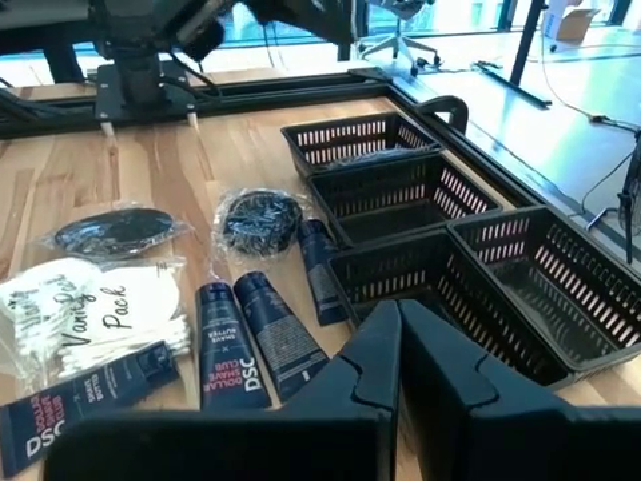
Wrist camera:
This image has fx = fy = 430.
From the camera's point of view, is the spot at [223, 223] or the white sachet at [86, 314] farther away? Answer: The spot at [223, 223].
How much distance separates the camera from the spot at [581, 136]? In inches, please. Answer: 97.8 inches.
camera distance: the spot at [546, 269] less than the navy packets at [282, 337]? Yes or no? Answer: No.
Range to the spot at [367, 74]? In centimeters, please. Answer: 73.7 centimeters.
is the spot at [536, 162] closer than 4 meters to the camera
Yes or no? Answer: Yes.
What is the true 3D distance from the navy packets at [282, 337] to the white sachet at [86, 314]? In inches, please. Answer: 5.5 inches.
